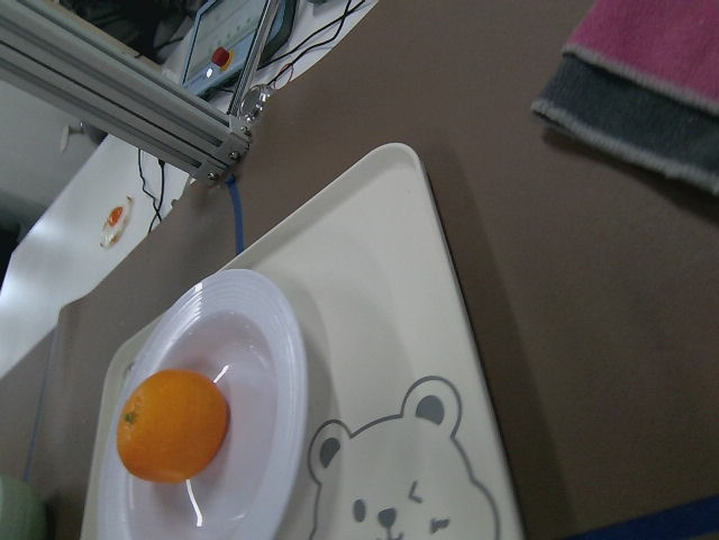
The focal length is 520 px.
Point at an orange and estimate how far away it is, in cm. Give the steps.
Position in the image: (173, 421)
Opposite edges: (123, 410), (222, 443)
Apparent size = sqrt((222 - 123)^2 + (443 - 410)^2) = 104 px
Real size ≈ 6.9 cm
Depth = focal length * real size / apparent size = 520 * 6.9 / 104 = 34.5 cm
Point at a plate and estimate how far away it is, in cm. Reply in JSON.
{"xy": [230, 331], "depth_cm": 39.4}
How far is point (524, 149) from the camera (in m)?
0.270
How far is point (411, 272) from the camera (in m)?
0.299
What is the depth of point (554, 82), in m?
0.262
